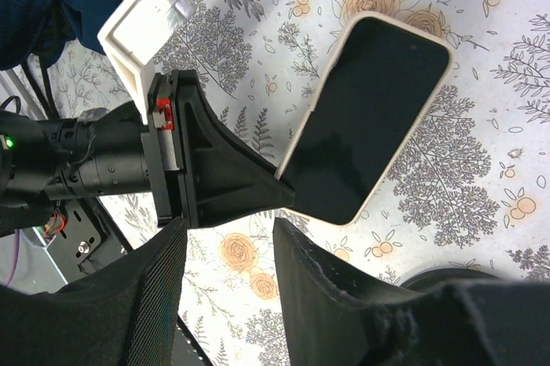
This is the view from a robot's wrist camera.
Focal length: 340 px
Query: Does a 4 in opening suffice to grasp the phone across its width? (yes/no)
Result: Yes
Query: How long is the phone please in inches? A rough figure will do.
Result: 6
